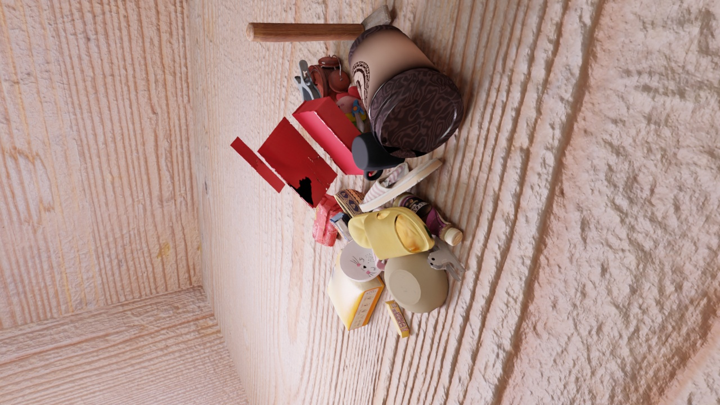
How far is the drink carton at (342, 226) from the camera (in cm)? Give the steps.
Opposite edges: (332, 216), (352, 240)
True size parallel to the image plane ≈ 8.0 cm
Size in the image = √((352 - 332)² + (240 - 216)²) = 31 px
Focal length ≈ 520 px
Depth = focal length · true size / size in the image = 520 · 8.0 / 31 = 134.2 cm
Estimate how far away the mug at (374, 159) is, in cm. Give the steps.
Opposite edges: (355, 137), (380, 176)
True size parallel to the image plane ≈ 10.3 cm
Size in the image = √((380 - 355)² + (176 - 137)²) = 46 px
Depth = focal length · true size / size in the image = 520 · 10.3 / 46 = 116.4 cm
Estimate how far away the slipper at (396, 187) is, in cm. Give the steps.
Opposite edges: (359, 207), (440, 159)
True size parallel to the image plane ≈ 20.0 cm
Size in the image = √((440 - 359)² + (207 - 159)²) = 94 px
Depth = focal length · true size / size in the image = 520 · 20.0 / 94 = 110.6 cm
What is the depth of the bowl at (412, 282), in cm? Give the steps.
Opposite edges: (384, 281), (448, 281)
True size parallel to the image plane ≈ 13.7 cm
Size in the image = 448 - 384 = 64 px
Depth = focal length · true size / size in the image = 520 · 13.7 / 64 = 111.3 cm
